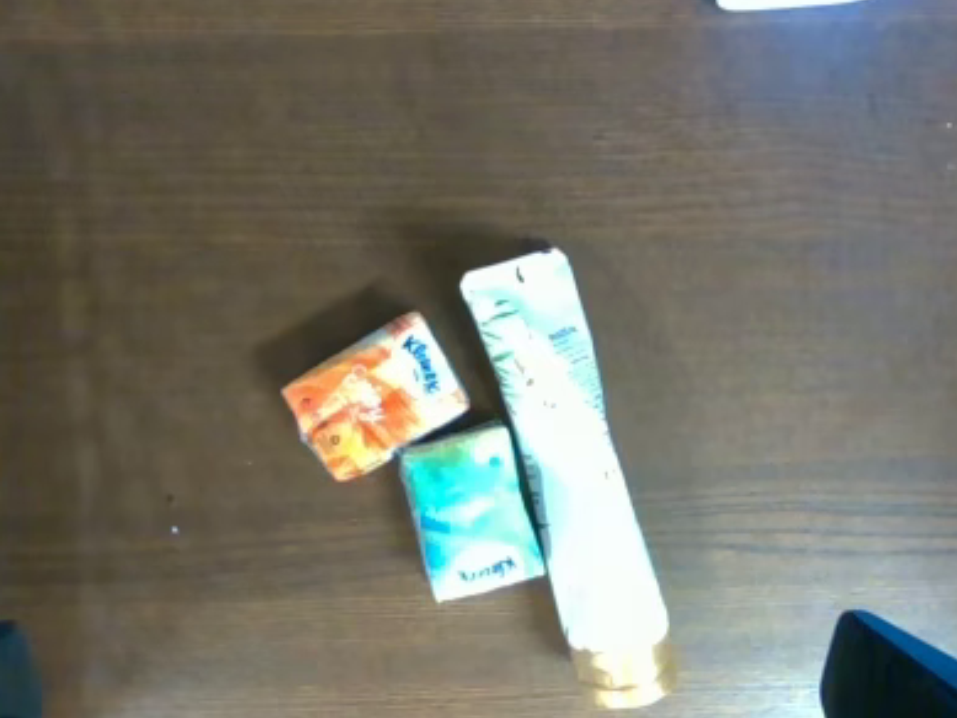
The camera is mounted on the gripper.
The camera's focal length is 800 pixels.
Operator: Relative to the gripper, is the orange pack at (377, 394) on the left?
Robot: yes
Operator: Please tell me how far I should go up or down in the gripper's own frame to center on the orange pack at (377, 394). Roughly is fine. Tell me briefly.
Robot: It's 10 cm down.
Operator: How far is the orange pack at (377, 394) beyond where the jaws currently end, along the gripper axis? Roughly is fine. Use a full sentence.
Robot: For the fingertips to be even with the orange pack at (377, 394), the arm must advance 26 cm.
